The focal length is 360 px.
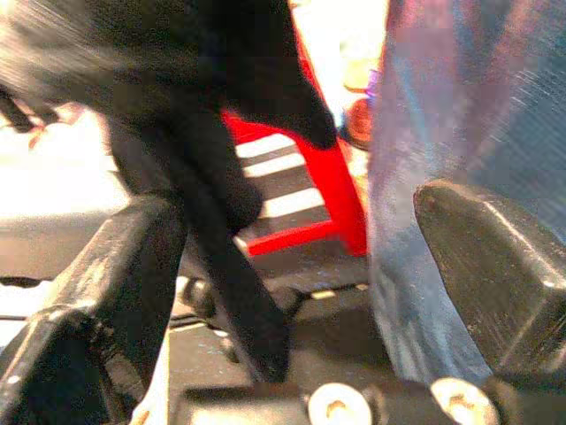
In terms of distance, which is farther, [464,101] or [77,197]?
[77,197]

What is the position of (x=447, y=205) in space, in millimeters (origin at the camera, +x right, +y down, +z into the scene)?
(40, -1, 87)

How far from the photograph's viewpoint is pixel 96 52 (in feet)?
0.25

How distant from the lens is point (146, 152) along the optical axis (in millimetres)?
102

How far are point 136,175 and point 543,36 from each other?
12.9cm

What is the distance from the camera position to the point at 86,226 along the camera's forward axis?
0.731 feet

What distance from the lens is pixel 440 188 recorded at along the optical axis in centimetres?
9.1

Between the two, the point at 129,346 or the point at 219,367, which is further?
the point at 219,367

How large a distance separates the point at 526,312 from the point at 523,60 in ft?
0.30

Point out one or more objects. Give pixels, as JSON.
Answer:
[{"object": "black garment", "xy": [222, 116]}]

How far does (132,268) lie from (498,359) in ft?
0.23

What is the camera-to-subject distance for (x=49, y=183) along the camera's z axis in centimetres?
22.2

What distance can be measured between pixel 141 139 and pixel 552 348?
10.1 cm

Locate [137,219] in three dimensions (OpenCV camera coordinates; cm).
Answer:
(-3.0, 0.2, 7.3)

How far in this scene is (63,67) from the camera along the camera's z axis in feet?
0.25

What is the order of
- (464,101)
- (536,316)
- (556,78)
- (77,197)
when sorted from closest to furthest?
(536,316) < (556,78) < (464,101) < (77,197)

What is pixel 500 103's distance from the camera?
0.13 meters

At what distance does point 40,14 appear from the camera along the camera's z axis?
73 millimetres
